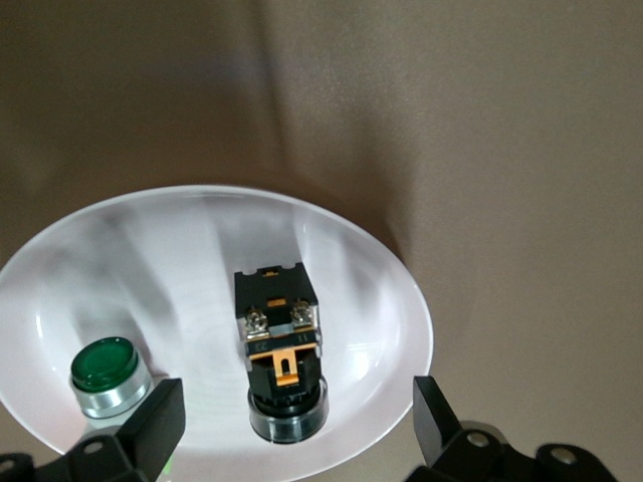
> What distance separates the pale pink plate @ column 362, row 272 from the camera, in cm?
15.9 centimetres
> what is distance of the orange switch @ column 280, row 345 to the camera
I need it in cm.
13.6 centimetres
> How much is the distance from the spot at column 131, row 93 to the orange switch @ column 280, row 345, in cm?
9.5 centimetres
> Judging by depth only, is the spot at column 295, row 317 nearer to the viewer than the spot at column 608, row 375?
yes
